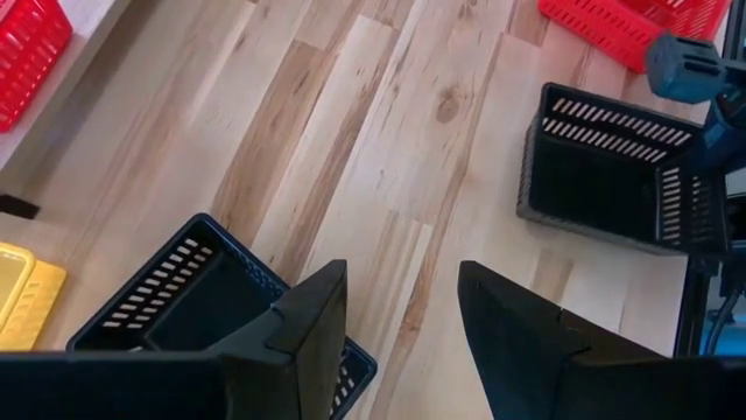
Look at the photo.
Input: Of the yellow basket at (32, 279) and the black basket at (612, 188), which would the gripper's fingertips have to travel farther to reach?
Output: black basket
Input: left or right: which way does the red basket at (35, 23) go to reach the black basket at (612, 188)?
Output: right
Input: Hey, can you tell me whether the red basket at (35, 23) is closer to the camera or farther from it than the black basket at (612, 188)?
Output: closer
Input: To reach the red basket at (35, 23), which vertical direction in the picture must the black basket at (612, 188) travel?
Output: up
